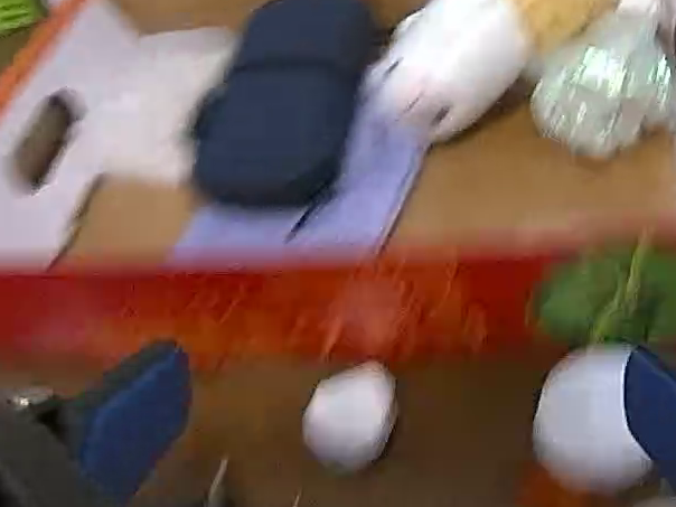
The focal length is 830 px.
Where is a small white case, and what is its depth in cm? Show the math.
Pixel: (348, 415)
Endpoints: (311, 395), (390, 434)
Apparent size = √((390 − 311)² + (434 − 395)²) = 88 px
Physical size ≈ 2.8 cm
Distance from the camera = focal length × physical size / apparent size = 830 × 2.8 / 88 = 26.4 cm
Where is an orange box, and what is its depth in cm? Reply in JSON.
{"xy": [229, 301], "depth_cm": 26.8}
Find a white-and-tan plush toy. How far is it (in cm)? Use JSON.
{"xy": [488, 21], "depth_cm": 32.8}
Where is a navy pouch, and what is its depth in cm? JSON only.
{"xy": [283, 101], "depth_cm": 36.7}
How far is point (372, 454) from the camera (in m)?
0.26
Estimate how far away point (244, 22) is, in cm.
44.0
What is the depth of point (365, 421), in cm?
25.5
